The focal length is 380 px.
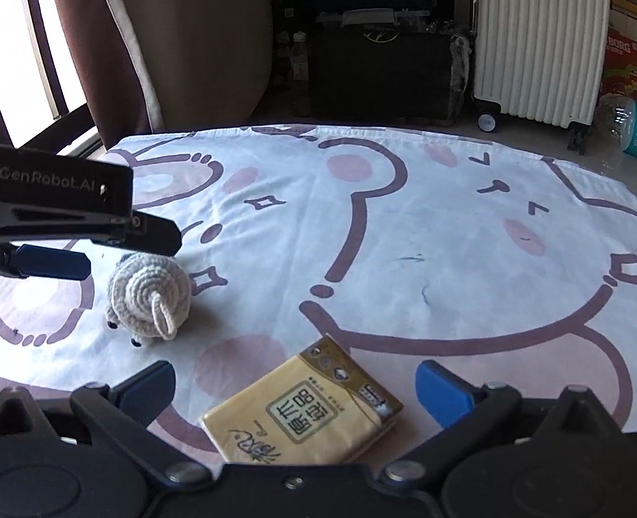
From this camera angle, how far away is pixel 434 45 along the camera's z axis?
2.456ft

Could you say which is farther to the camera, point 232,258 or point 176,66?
point 176,66

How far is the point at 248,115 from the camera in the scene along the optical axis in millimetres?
899

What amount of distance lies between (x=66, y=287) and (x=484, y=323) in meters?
0.311

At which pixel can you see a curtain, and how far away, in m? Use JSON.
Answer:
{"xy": [190, 21], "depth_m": 0.525}

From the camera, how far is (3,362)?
199 millimetres

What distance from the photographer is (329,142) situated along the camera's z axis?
1.304 feet

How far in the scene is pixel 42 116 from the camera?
1.566 feet

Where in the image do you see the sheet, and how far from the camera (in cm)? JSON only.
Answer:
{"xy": [442, 249], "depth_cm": 26.6}

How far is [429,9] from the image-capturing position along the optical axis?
0.767 metres

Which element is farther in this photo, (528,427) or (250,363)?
(250,363)

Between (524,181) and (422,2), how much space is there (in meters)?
0.696

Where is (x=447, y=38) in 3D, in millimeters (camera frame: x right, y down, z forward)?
(312, -522, 740)

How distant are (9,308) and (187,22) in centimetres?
52.5

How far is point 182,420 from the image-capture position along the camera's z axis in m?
0.173

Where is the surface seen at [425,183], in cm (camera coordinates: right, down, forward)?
(10.1, -7.1, 33.9)

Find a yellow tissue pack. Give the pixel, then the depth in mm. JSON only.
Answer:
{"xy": [306, 416], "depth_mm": 149}

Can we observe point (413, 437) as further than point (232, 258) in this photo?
No

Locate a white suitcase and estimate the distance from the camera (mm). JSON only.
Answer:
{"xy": [538, 27], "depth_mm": 664}

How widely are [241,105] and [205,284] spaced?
2.299ft

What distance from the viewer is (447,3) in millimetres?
1048
